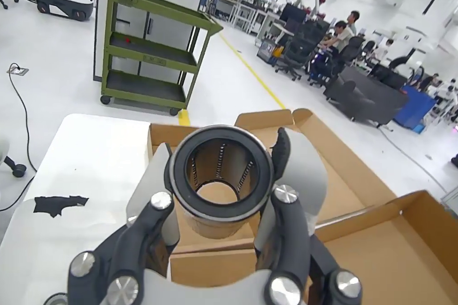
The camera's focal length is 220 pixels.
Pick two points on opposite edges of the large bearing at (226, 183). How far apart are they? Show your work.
Actual span ≈ 4.8 cm
Edges: (197, 130), (246, 219)
Apparent span = √((246 - 197)² + (219 - 130)²) = 102 px
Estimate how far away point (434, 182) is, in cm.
255.0
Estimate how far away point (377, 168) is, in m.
2.325
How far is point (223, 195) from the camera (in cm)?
50.1
